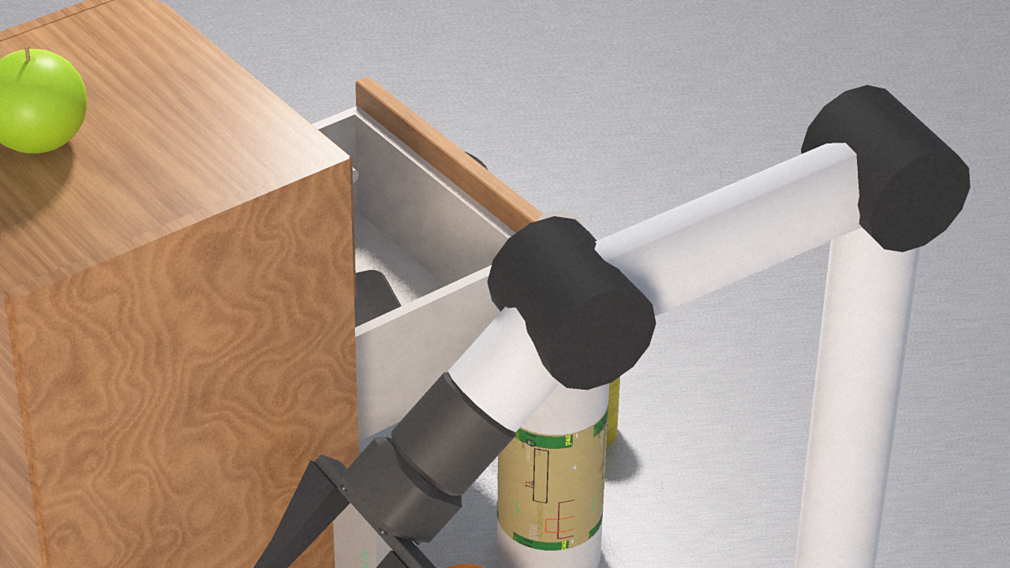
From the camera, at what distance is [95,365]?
1.52 meters

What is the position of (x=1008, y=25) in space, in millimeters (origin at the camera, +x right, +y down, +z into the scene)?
(479, -246, 2412)

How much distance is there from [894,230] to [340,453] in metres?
0.49

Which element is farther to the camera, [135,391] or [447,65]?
[447,65]

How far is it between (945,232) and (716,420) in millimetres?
322

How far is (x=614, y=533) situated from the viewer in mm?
1865

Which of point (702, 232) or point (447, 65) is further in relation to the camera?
point (447, 65)

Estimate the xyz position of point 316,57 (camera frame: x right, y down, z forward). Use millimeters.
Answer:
(-175, -211, 2354)

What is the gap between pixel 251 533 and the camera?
1.69m

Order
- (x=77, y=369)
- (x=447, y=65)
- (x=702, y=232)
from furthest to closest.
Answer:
(x=447, y=65), (x=77, y=369), (x=702, y=232)

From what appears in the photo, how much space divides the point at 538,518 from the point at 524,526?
0.02m

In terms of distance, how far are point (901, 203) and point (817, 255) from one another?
2.581 feet

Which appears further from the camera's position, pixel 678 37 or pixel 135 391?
pixel 678 37

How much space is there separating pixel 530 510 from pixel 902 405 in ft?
1.20

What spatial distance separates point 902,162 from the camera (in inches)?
52.38

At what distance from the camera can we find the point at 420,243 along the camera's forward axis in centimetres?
187.3

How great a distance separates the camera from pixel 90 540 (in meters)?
1.60

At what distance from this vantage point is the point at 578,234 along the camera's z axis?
4.372 ft

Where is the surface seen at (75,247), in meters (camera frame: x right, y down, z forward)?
(-0.253, -0.022, 1.492)

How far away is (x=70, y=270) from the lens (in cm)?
147.3

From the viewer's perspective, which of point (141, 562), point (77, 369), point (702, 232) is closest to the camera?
point (702, 232)

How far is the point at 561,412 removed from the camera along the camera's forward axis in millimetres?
1712

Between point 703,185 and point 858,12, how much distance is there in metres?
0.33
